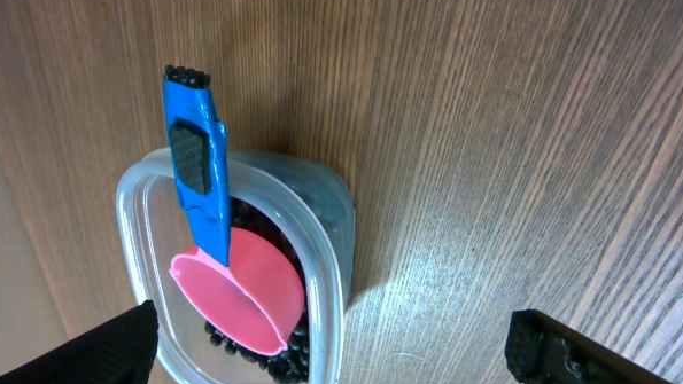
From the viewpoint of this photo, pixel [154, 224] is 7.6 inches away.
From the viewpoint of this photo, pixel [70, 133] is 11.8 inches away.
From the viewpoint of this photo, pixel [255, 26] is 7.6 inches away.
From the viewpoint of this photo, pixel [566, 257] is 6.8 inches away.
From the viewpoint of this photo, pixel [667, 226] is 5.9 inches away.
